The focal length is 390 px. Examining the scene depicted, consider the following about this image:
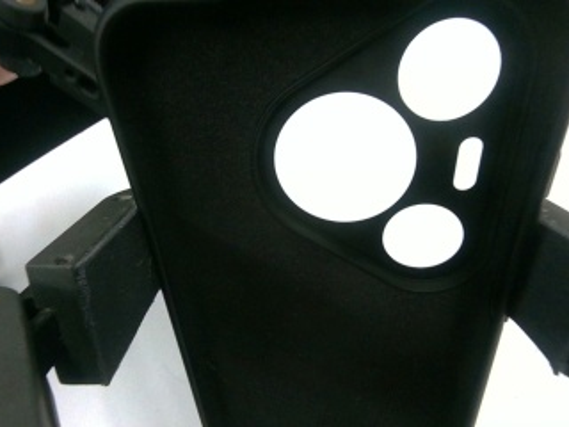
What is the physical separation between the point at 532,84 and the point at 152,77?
61 mm

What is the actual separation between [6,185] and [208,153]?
434 mm

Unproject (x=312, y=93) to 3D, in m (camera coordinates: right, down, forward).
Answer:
(0.004, -0.019, 0.061)

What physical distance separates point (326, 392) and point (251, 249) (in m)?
0.042

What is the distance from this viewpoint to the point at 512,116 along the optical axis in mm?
61

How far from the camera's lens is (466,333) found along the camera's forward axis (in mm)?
80

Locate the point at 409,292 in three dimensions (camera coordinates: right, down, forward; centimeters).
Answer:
(2.6, 1.6, 8.0)

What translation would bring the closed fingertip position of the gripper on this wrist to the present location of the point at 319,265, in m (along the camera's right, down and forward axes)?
(-0.004, 0.004, -0.033)

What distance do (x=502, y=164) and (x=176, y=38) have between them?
0.188ft

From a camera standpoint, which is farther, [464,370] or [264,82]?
[464,370]

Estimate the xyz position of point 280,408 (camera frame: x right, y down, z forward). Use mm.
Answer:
(-1, 49, 97)

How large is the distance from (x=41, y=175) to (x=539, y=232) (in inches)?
17.40

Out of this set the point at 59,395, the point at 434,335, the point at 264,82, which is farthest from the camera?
the point at 59,395

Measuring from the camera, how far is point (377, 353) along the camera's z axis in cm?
8.5

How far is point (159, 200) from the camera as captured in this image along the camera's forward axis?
0.072 m

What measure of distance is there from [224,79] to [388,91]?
26 millimetres

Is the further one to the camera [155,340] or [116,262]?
[155,340]

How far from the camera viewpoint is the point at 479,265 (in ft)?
0.246

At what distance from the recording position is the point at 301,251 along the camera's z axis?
7.8 centimetres

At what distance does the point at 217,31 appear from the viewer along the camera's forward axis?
60 mm

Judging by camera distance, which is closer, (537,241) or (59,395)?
(537,241)

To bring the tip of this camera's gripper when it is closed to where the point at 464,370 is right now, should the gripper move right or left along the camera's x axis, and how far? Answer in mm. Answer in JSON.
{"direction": "right", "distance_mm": 29}

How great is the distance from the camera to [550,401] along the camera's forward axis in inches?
6.84

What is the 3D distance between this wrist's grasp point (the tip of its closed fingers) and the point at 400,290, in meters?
0.036

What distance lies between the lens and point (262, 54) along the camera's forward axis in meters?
0.060

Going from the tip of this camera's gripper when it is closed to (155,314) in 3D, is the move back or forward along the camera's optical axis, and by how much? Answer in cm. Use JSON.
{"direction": "forward", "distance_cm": 14.9}

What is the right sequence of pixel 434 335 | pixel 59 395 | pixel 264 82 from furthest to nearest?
pixel 59 395 → pixel 434 335 → pixel 264 82
